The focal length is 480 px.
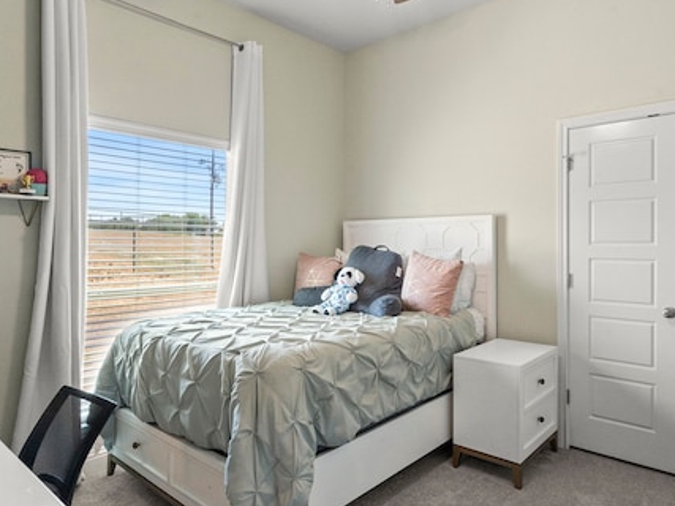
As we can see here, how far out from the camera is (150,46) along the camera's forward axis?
2994mm

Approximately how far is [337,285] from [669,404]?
78.1 inches

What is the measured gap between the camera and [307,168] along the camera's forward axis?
395 centimetres

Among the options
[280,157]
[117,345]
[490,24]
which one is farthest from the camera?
[280,157]

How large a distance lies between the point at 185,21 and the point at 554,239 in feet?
9.06

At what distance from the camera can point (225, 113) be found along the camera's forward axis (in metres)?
3.40

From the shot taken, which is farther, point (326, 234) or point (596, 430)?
point (326, 234)

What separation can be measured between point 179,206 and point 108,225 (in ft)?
1.54

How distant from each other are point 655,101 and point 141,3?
10.0 feet

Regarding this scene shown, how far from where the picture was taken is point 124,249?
301 centimetres

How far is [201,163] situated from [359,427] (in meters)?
2.11

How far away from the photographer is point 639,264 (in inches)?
102

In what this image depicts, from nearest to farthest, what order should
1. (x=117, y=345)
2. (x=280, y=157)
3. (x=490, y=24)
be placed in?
(x=117, y=345), (x=490, y=24), (x=280, y=157)

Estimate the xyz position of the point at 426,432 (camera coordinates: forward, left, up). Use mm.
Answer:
(2602, -482, -958)

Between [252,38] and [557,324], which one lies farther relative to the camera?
[252,38]

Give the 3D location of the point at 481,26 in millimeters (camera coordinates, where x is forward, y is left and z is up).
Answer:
(3211, -1009, 1588)

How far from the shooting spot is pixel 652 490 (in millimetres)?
2371

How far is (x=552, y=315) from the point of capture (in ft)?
9.67

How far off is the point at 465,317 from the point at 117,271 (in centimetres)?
214

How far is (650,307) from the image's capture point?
8.45 ft

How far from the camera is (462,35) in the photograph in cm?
332

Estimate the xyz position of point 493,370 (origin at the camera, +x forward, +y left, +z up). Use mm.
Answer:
(2542, -840, -624)
